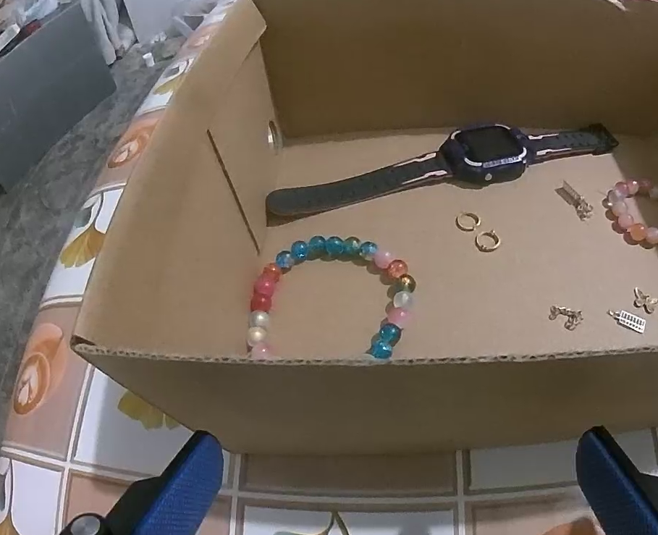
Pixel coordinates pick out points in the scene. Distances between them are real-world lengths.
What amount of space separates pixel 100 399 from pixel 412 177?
21.6cm

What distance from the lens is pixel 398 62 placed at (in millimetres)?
250

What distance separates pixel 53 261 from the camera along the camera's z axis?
0.981 m

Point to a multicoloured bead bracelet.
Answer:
(324, 293)

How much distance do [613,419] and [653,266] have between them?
122 millimetres

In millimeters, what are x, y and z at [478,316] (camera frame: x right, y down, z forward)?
(72, 23, 203)

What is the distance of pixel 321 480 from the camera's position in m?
0.173

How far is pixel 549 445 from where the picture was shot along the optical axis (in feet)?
0.536

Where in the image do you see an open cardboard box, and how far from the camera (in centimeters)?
(470, 401), 10.4 centimeters

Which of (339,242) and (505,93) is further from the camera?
(505,93)

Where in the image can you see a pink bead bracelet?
[644,209]

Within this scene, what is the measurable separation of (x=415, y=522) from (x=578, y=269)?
152 mm

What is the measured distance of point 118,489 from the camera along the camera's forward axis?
0.590 ft

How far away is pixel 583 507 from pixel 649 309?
111mm

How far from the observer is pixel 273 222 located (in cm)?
25.9

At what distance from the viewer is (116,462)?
188mm

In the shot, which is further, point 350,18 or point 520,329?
point 350,18

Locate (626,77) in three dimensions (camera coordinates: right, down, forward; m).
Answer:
(0.191, -0.135, 0.230)

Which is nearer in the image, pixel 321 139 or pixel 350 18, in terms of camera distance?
pixel 350 18

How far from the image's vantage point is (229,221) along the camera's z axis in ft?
0.667

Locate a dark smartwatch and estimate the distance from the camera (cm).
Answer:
[481, 152], 24.8 cm
